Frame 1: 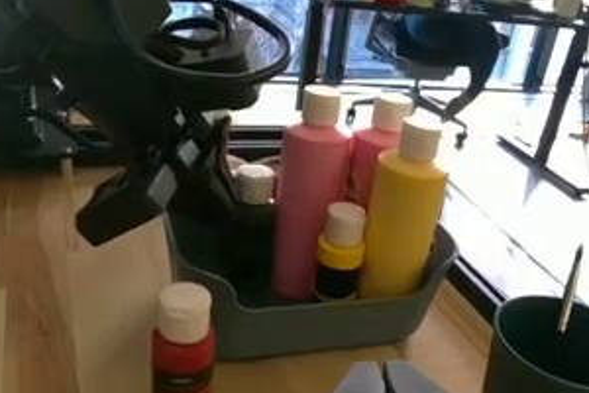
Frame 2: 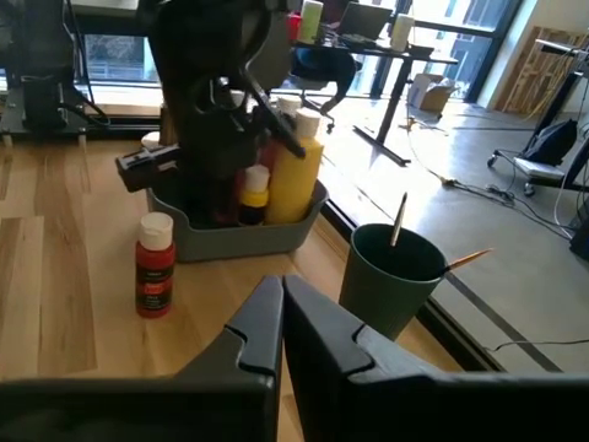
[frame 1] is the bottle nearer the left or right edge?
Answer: Right.
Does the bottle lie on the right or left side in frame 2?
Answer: Left.
